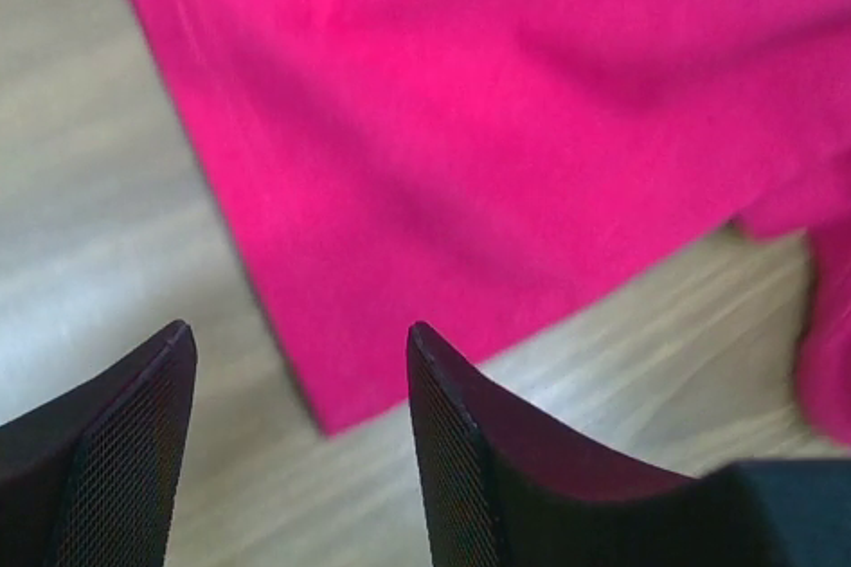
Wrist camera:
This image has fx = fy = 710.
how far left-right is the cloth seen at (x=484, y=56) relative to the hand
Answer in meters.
0.057 m to the right

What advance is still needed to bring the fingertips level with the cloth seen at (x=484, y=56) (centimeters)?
11.2 cm

